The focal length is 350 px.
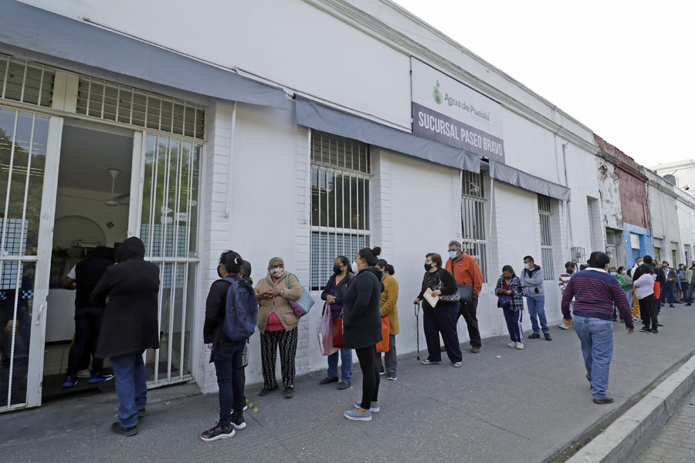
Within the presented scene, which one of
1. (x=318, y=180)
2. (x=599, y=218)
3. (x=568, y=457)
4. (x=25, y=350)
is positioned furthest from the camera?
(x=599, y=218)

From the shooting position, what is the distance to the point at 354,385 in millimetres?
4578

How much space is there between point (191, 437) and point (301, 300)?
1785 mm

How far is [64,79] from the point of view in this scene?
3.91 m

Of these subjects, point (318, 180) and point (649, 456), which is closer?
point (649, 456)

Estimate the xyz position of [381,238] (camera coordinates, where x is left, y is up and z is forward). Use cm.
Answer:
(-59, -11, 605)

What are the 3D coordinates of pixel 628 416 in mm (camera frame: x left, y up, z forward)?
(-2908, -1911, 3646)

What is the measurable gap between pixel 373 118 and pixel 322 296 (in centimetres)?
337

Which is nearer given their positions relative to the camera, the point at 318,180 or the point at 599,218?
the point at 318,180

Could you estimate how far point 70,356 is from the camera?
4418 millimetres

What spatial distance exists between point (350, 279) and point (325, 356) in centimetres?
151

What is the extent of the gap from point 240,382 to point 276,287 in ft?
3.90

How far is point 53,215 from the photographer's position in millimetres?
3885

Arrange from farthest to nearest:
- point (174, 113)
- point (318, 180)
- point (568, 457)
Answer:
point (318, 180) > point (174, 113) > point (568, 457)

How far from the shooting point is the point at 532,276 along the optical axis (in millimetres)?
7582

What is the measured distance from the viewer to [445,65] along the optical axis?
781 centimetres

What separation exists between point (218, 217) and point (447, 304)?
3.57 meters

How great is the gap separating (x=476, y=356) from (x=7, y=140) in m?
6.95

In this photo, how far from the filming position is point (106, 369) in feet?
15.9

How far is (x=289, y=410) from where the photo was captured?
3.79m

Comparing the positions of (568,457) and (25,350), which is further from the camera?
(25,350)

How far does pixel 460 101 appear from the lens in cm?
802

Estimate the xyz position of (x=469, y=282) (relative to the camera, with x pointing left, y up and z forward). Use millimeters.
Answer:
(-2127, -898, 6172)
